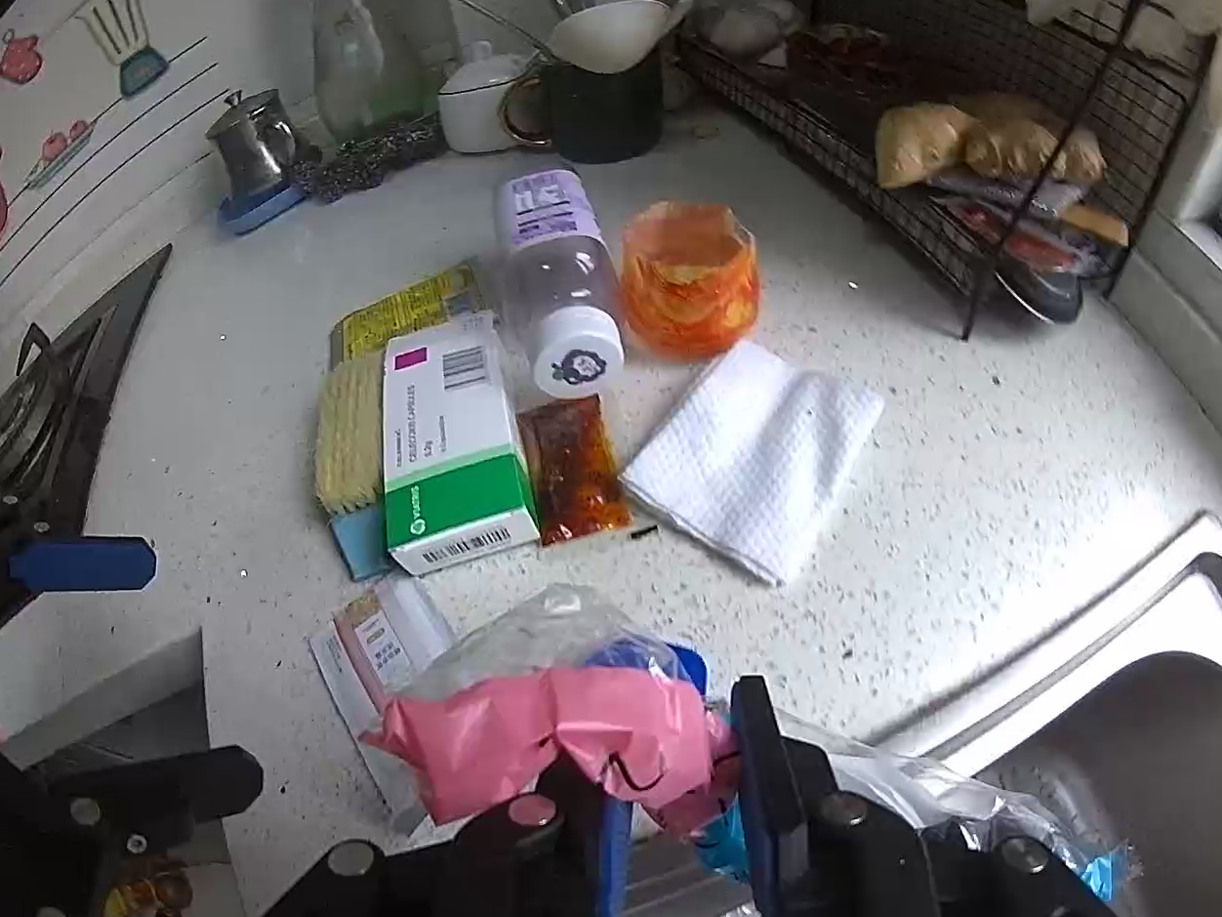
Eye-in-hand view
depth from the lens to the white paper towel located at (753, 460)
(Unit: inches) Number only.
9
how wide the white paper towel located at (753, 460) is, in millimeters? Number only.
74
